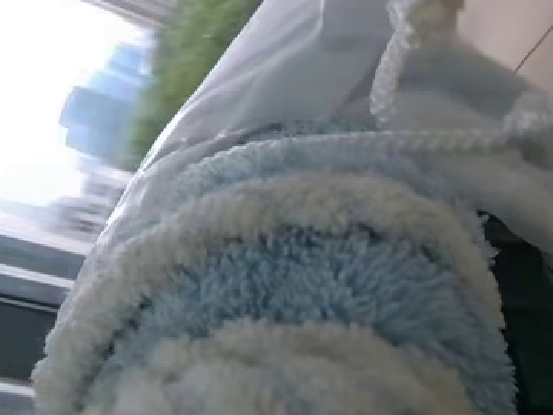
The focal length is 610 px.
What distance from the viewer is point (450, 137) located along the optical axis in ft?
0.219

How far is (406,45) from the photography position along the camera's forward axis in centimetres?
8.1

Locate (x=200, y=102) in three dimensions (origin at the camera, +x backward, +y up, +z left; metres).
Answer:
(-0.104, 0.018, 0.013)

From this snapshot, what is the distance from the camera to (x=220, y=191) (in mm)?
62

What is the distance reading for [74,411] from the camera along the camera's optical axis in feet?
0.222

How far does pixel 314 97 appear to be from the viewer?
90mm

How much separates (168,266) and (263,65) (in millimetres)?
50

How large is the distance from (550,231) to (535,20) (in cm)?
18.6

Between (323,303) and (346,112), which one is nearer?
(323,303)

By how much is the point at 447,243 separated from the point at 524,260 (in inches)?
0.59

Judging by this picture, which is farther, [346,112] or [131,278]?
[346,112]

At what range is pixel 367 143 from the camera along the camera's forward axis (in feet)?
0.203

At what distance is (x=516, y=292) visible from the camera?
0.062 m

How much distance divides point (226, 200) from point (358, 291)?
0.051ft

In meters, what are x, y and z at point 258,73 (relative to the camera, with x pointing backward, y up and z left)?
(-0.100, 0.022, 0.003)

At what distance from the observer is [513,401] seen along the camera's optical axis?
5.8 centimetres

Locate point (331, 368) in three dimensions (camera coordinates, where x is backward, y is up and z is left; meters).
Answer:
(-0.057, -0.015, -0.005)

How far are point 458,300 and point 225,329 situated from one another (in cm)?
2.2

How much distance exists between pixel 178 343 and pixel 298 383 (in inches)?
0.47

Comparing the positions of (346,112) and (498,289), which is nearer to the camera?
(498,289)

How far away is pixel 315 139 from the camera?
0.201ft
